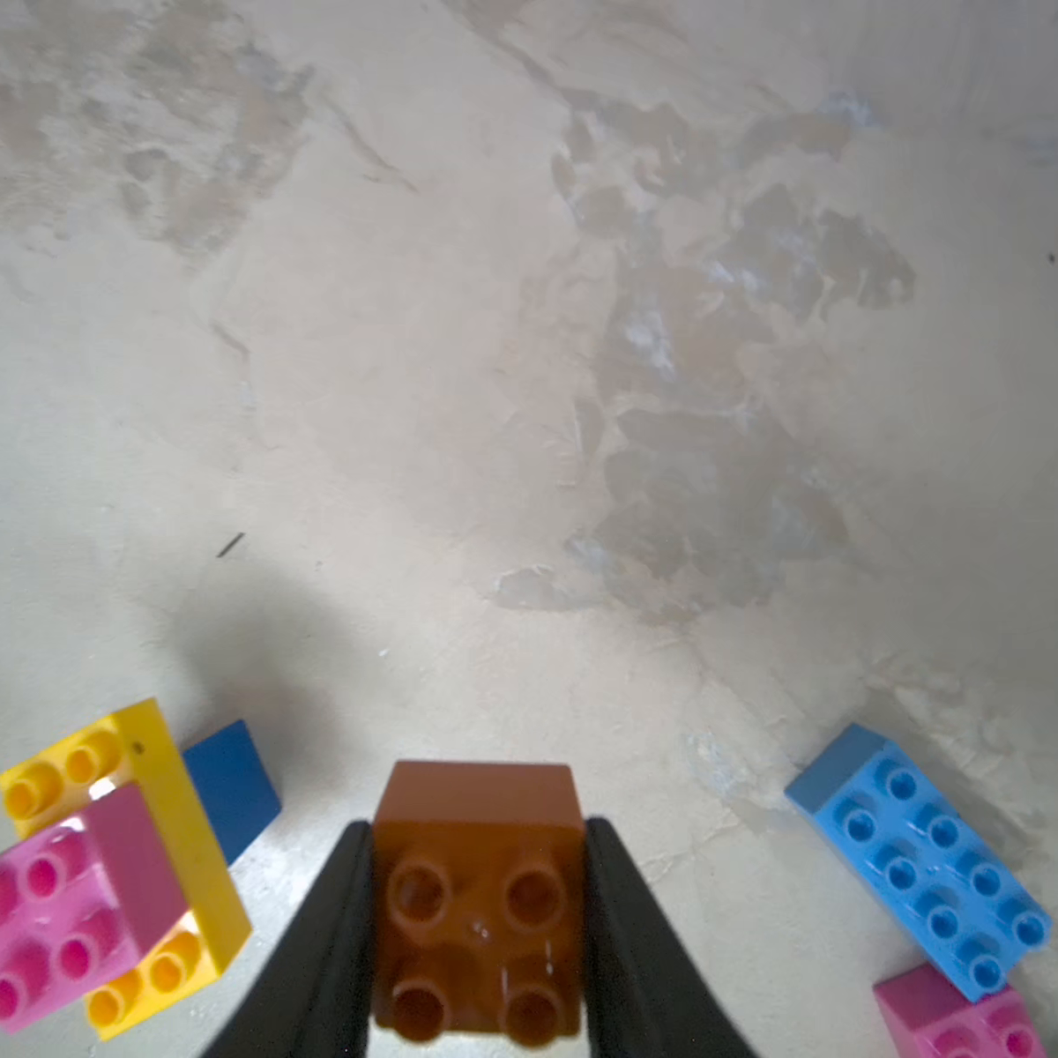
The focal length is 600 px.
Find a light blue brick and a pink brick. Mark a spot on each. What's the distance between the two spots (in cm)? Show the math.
Light blue brick: pixel (869, 799), depth: about 17.2 cm
Pink brick: pixel (63, 909), depth: about 12.7 cm
Gap across the image: about 20.2 cm
Depth gap = 17.2 - 12.7 = 4.5 cm
Total distance = sqrt(gap across the image^2 + depth gap^2) = sqrt(20.2^2 + 4.5^2) = 20.7 cm
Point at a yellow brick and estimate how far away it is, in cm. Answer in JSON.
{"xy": [122, 751], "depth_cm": 14.4}
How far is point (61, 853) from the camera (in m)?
0.126
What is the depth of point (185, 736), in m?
0.202
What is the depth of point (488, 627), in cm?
20.1
